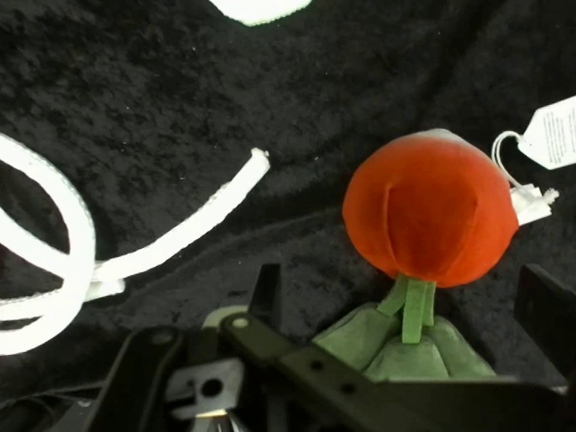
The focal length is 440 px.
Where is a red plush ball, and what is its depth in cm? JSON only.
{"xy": [428, 213], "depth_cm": 19.1}
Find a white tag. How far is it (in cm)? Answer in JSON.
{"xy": [575, 128], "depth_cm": 23.4}
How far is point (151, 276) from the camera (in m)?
0.282
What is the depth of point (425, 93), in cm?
23.6
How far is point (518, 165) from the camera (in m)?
0.244
